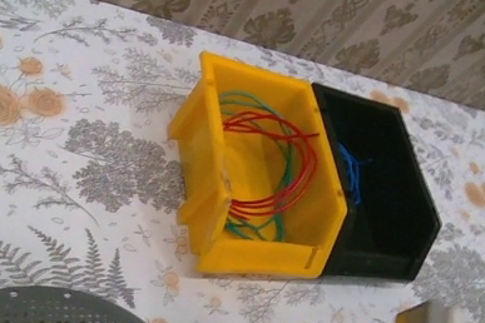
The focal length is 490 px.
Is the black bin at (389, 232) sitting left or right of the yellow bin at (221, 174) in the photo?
right
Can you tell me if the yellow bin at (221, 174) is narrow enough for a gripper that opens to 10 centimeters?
nope
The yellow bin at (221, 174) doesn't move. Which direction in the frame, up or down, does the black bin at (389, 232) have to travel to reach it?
up
